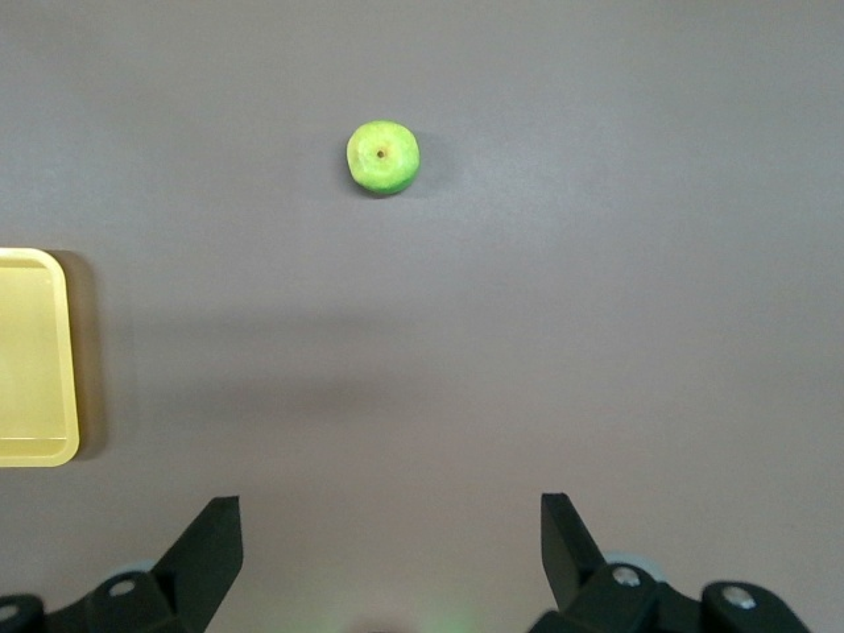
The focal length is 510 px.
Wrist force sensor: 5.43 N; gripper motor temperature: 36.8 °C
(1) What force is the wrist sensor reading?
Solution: The wrist force sensor reads 5.43 N.
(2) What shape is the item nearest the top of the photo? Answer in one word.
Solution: Round
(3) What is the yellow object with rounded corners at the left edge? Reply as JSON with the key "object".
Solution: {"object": "tray"}
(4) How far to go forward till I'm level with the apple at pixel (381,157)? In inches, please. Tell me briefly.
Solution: Close to 16.0 in.
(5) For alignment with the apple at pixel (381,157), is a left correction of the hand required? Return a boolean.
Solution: true
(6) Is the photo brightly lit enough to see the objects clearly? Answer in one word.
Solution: Yes
